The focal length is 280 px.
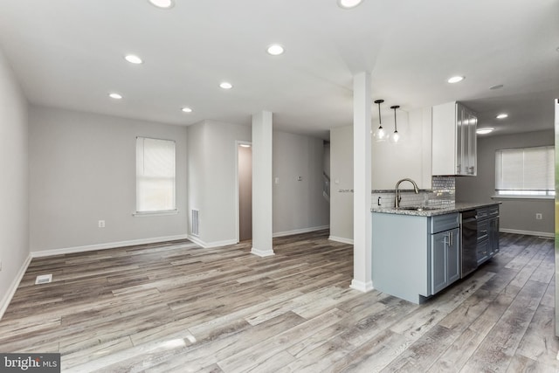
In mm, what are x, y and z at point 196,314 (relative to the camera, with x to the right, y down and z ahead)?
(-757, 1157, 2494)

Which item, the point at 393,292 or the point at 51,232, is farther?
the point at 51,232

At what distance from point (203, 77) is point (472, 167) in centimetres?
425

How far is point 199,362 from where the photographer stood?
1811 millimetres

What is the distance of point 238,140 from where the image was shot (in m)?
5.55

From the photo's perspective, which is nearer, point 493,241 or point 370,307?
point 370,307

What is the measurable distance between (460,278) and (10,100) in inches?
207

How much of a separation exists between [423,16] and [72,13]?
8.29ft

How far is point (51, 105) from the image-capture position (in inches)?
168

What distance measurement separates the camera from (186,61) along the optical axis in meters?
2.73

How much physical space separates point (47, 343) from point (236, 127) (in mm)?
4296

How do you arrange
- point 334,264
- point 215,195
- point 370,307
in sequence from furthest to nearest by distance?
point 215,195 > point 334,264 > point 370,307

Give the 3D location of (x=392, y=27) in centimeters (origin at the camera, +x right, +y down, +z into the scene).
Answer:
(88, -124, 214)

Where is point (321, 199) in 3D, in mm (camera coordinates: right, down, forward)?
(1100, 340, 7141)

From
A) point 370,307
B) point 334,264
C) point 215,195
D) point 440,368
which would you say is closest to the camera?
point 440,368

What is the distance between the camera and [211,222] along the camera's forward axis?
16.9 ft

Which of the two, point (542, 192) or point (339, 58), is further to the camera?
point (542, 192)

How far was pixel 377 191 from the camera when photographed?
134 inches

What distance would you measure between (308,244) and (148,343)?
12.2 ft

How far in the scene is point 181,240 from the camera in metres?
5.61

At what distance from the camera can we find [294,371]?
172cm

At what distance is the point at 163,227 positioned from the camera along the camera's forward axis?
18.2ft

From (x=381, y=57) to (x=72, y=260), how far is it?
16.3 ft
